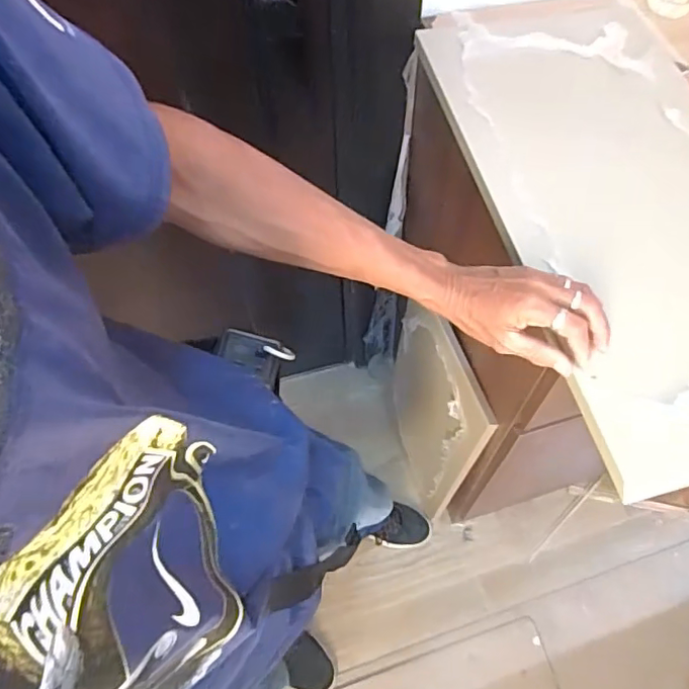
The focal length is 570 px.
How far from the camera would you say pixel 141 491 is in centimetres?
28.5

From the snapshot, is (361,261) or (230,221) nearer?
(230,221)

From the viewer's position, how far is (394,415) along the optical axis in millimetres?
1559

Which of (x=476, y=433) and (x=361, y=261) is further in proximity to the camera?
(x=476, y=433)

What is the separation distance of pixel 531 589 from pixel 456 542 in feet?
0.674

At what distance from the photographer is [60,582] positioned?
0.838 ft

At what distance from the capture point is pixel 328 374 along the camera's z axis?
5.464 feet

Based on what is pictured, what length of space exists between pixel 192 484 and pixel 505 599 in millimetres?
1189

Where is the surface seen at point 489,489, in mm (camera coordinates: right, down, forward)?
(341, 336, 1296)

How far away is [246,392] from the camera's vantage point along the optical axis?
44.7cm

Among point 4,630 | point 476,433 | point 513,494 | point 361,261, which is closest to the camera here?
point 4,630

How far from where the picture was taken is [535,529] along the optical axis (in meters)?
1.398

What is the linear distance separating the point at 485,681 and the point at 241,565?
1.060 meters

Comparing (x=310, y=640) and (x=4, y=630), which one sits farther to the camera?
(x=310, y=640)

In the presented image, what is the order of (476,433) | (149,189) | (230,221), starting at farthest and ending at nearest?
(476,433)
(230,221)
(149,189)

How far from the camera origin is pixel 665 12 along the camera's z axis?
2.711ft

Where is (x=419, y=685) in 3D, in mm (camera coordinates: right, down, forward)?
(166, 727, 1203)

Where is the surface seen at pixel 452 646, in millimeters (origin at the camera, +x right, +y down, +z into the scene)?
(250, 679, 1263)

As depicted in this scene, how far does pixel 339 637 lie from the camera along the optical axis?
1319 millimetres

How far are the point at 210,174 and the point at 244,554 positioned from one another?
0.838 ft

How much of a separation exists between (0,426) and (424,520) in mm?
1324

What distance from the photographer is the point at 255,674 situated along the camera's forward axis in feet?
1.569

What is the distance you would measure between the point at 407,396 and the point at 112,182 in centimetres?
132.8
